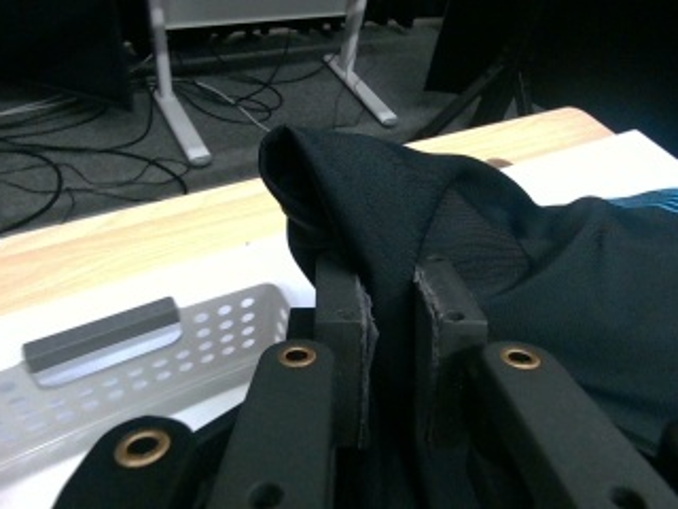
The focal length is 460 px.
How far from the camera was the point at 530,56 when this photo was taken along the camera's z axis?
1561 mm

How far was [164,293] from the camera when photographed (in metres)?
0.366

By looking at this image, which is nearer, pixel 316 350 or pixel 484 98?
pixel 316 350

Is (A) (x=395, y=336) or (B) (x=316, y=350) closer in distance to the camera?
(B) (x=316, y=350)

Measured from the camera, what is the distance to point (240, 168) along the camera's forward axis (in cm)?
144.9

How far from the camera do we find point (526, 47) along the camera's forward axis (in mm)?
1527

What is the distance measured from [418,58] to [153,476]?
2317 millimetres

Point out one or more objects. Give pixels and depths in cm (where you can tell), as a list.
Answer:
- perforated white basket (18,423): 25.4 cm
- black cloth (568,287)

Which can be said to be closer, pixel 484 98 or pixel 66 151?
pixel 66 151

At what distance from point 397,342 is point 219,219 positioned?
38.1 cm

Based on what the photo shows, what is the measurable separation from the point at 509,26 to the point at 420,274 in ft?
5.687

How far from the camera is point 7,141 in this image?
1.366m

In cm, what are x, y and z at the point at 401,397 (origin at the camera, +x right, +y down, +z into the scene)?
(1.2, 2.8, 9.1)

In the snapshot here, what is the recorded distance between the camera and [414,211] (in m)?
0.111

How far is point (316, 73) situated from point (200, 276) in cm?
170.2

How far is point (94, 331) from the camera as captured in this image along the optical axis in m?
0.244

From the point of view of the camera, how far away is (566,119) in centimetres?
69.0

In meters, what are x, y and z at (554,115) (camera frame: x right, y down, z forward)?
(0.325, -0.210, 0.690)
